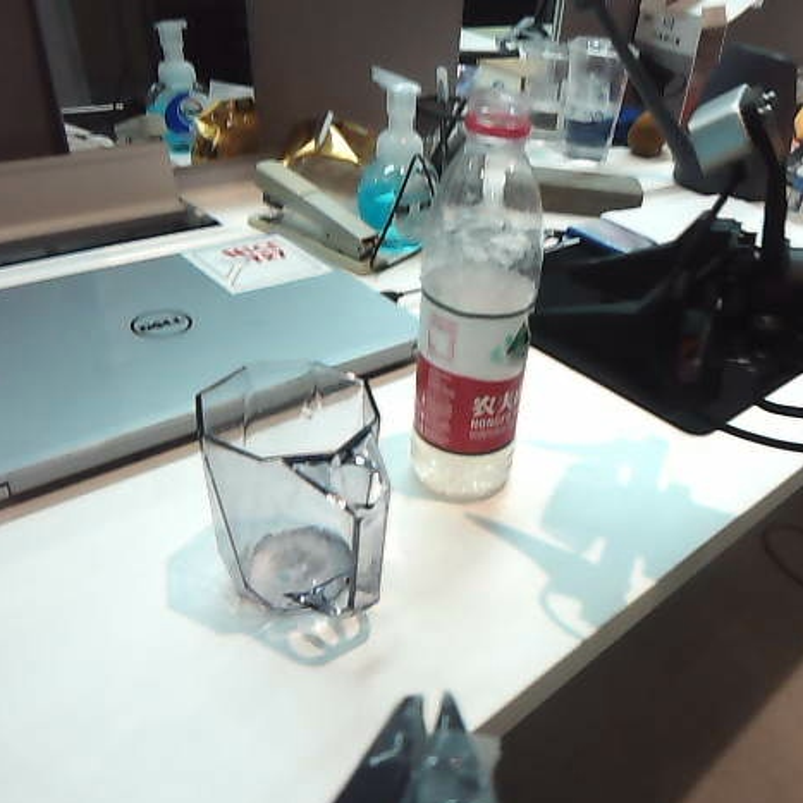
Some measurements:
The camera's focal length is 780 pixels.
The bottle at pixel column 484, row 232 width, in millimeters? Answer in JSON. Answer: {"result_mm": 56}
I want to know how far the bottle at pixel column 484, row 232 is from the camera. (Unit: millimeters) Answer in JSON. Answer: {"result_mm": 373}
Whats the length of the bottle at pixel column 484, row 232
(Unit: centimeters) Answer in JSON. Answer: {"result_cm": 22.2}
